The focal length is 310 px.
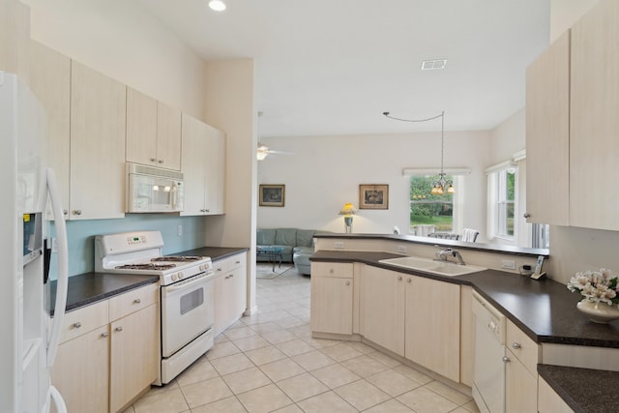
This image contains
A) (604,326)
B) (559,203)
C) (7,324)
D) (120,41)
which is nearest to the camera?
(7,324)

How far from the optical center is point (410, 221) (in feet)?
24.3

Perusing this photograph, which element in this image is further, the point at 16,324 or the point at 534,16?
the point at 534,16

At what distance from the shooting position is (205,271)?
2.86 meters

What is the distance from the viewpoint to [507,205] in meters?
6.27

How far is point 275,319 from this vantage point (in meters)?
3.86

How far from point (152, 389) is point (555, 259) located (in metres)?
3.11

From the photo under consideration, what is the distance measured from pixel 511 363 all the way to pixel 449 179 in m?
6.32

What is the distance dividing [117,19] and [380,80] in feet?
10.4

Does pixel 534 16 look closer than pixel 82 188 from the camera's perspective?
No

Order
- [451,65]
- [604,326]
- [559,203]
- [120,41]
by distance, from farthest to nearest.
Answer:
[451,65] > [120,41] > [559,203] > [604,326]

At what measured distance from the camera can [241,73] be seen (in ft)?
12.9

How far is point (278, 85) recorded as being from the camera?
464 centimetres

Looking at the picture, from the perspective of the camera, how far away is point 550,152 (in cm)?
175

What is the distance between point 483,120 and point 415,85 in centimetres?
260

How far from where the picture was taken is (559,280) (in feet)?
7.18

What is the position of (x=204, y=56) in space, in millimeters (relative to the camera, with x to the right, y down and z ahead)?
(-1299, -1856, 3873)

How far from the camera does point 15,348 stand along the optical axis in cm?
84

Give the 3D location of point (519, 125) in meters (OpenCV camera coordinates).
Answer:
(3.68, -1.42, 5.46)

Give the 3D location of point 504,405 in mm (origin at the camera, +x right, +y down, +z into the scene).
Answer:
(1019, 1041, 1635)

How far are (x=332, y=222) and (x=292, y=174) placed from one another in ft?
5.17

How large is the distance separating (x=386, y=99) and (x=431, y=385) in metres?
4.16

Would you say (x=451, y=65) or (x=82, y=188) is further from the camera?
(x=451, y=65)
